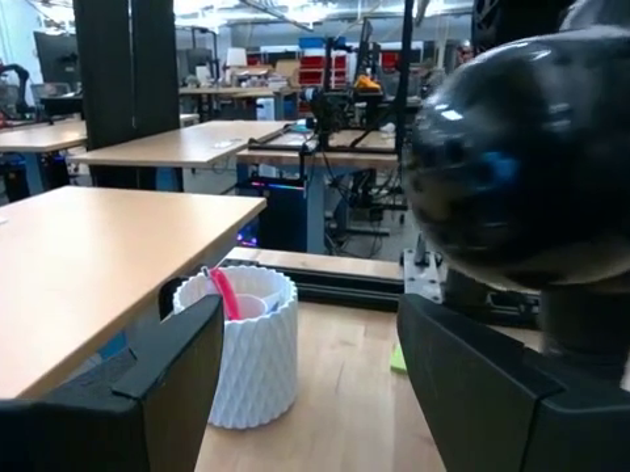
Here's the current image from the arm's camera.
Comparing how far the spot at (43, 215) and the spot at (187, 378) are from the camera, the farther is the spot at (43, 215).
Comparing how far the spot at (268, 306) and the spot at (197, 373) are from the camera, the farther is the spot at (268, 306).
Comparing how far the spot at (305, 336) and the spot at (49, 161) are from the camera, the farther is the spot at (49, 161).
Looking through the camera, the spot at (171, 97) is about 261.1 centimeters away.
